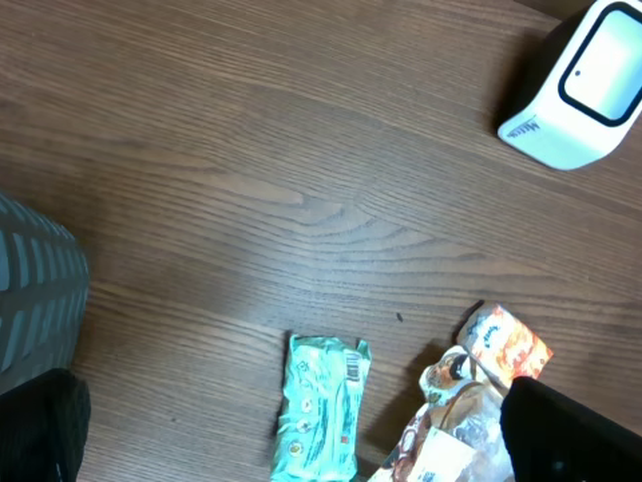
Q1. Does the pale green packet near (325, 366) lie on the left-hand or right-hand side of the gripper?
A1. right

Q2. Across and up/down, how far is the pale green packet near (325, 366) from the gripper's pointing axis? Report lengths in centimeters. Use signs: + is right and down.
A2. (3.0, 18.4)

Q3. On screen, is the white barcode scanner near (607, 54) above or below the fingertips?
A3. above

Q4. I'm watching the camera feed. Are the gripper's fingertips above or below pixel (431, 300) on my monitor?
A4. below

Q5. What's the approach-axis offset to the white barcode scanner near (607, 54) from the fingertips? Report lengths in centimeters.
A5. 32.1

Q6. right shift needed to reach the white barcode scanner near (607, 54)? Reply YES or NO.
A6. YES

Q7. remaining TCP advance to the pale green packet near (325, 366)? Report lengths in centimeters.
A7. 21.4

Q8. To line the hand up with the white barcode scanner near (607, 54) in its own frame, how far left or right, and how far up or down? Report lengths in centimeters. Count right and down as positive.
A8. (26.4, -5.5)

